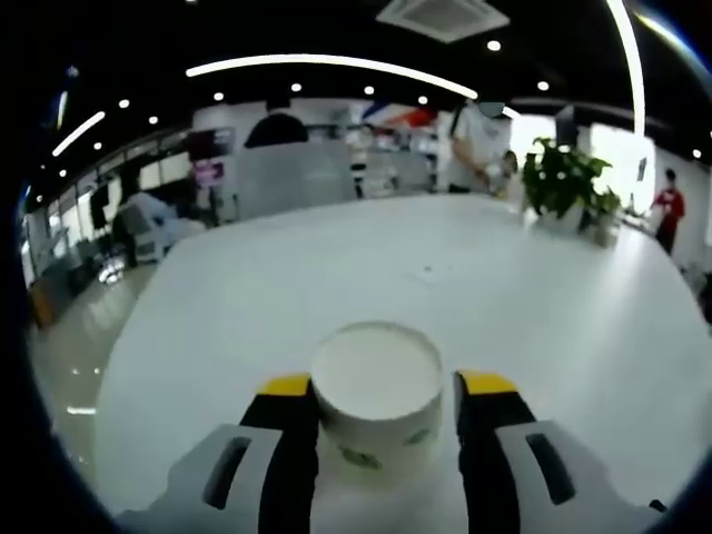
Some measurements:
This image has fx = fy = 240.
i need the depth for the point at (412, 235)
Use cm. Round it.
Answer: Around 50 centimetres.
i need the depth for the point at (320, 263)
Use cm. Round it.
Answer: Around 38 centimetres.
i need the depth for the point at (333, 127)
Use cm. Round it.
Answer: Around 401 centimetres.
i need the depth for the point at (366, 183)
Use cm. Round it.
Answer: Around 243 centimetres.
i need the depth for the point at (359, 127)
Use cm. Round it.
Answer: Around 423 centimetres.
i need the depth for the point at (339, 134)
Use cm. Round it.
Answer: Around 410 centimetres.
